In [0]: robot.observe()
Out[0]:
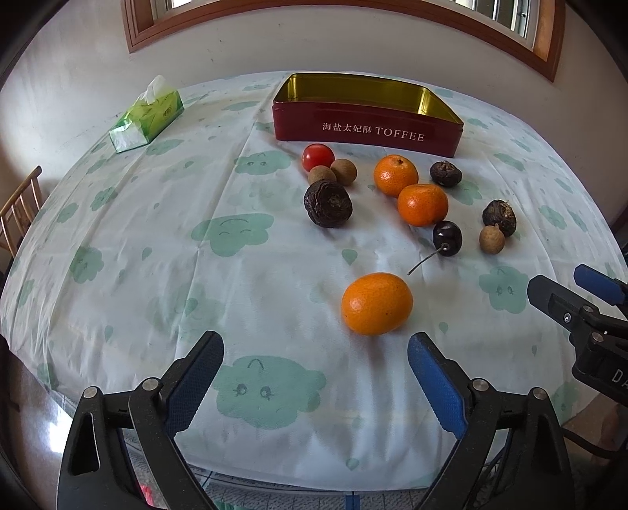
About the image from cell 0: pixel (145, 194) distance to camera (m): 0.221
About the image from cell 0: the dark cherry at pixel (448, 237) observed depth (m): 0.160
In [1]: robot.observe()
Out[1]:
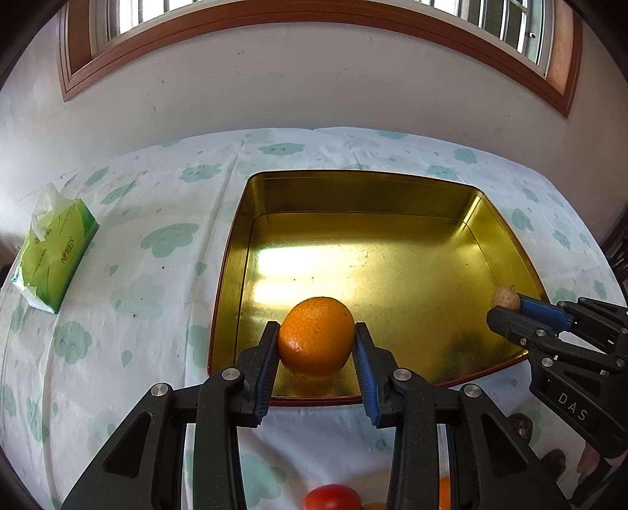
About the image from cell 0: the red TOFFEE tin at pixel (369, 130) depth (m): 0.243
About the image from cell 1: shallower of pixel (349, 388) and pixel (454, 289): pixel (349, 388)
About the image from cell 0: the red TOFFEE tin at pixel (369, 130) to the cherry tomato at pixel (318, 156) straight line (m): 0.089
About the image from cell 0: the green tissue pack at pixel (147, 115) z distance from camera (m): 0.273
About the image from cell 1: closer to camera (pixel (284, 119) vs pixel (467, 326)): pixel (467, 326)
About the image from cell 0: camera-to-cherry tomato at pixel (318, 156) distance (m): 0.206
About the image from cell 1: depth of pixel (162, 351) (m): 0.144
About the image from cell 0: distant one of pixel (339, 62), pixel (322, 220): pixel (339, 62)
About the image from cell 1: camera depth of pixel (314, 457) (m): 0.110
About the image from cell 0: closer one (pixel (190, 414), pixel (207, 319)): pixel (190, 414)
